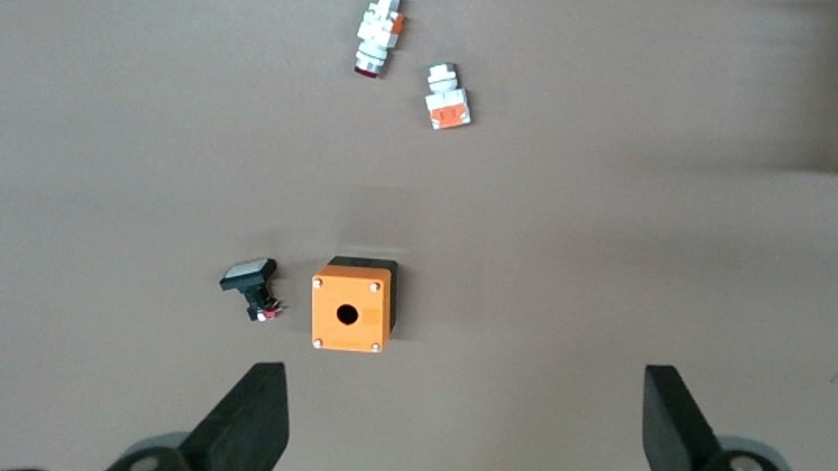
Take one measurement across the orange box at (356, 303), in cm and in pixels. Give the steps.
Actual span ≈ 8.0 cm
Edges: (312, 301), (393, 306)
Span in the image = sqrt((393 - 312)^2 + (306 - 301)^2) = 81 px
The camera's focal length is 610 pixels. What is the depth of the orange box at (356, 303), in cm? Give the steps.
Distance = focal length * actual span / span in the image = 610 * 8.0 / 81 = 60.2 cm
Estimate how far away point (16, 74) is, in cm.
63.4
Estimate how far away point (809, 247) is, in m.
0.628
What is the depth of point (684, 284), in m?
0.641
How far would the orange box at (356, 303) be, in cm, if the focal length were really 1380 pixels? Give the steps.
Distance = focal length * actual span / span in the image = 1380 * 8.0 / 81 = 136.3 cm
